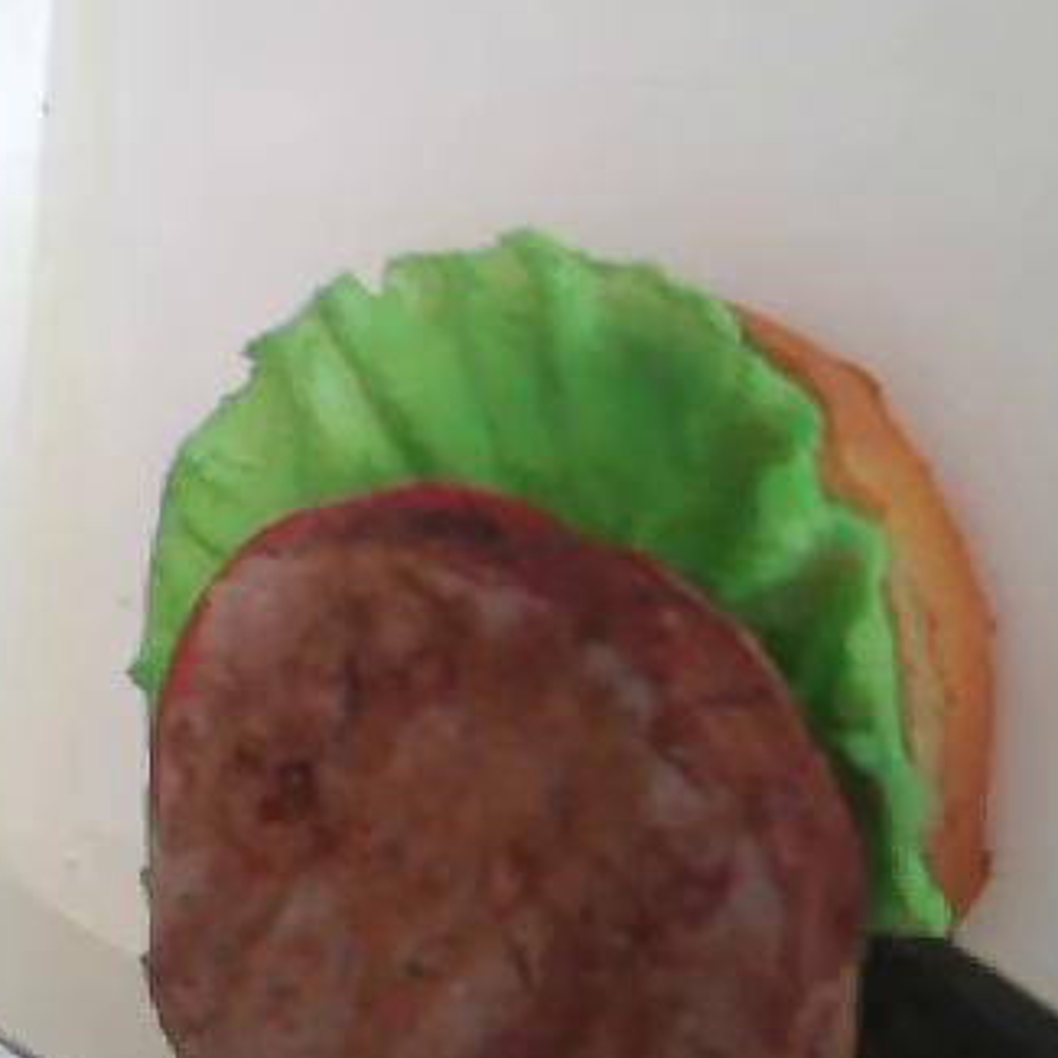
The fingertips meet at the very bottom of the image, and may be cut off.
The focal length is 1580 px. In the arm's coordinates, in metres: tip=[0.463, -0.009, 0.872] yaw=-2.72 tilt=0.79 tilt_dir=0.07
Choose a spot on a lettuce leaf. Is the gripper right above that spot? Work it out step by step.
Lettuce leaf: pixel (525, 369)
Spot straight below the gripper: (667, 941)
Error right in the image: about -0.033 m
Error up in the image: about 0.056 m
Image right, in the arm's axes = (cos(yaw), sin(yaw)) = (cos(-2.72), sin(-2.72)) = (-0.912, -0.409)
Image up, in the arm's axes = (-sin(yaw), cos(yaw)) = (0.409, -0.912)
Move = error right * image right + error up * image up = -0.033 * (-0.912, -0.409) + 0.056 * (0.409, -0.912) = (0.053, -0.038) m
New position = tip + move = (0.463, -0.009) + (0.053, -0.038) = (0.516, -0.047) m
Length of the move = sqrt(0.053^2 + (-0.038)^2) = 0.065 m
Lined up (within 0.02 m)? 0.065 >= 0.02, so no
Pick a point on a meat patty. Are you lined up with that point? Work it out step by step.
Meat patty: pixel (506, 874)
Spot straight below the gripper: (667, 941)
Error right in the image: about -0.019 m
Error up in the image: about 0.004 m
Image right, in the arm's axes = (cos(yaw), sin(yaw)) = (cos(-2.72), sin(-2.72)) = (-0.912, -0.409)
Image up, in the arm's axes = (-sin(yaw), cos(yaw)) = (0.409, -0.912)
Move = error right * image right + error up * image up = -0.019 * (-0.912, -0.409) + 0.004 * (0.409, -0.912) = (0.019, 0.004) m
New position = tip + move = (0.463, -0.009) + (0.019, 0.004) = (0.482, -0.005) m
Length of the move = sqrt(0.019^2 + 0.004^2) = 0.019 m
Lined up (within 0.02 m)? 0.019 < 0.02, so yes
